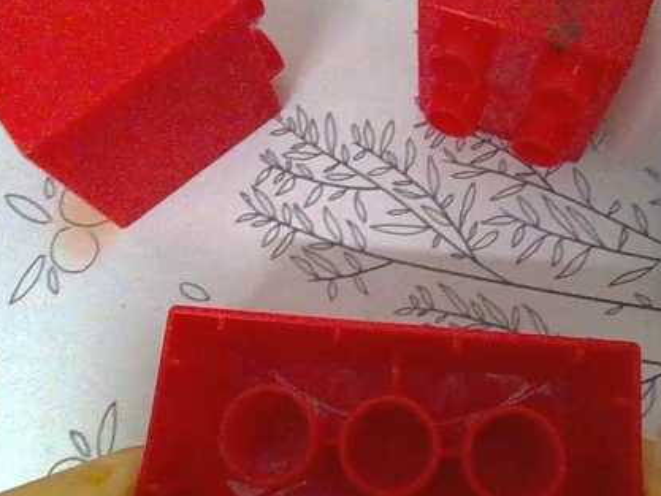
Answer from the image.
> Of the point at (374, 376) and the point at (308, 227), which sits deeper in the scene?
the point at (308, 227)
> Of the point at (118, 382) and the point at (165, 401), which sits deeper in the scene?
the point at (118, 382)
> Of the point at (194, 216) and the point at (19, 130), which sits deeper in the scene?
the point at (194, 216)
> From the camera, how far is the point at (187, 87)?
9.9 centimetres
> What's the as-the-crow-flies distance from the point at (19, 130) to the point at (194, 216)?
3.4 centimetres
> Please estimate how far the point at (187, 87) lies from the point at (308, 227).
3.2 centimetres
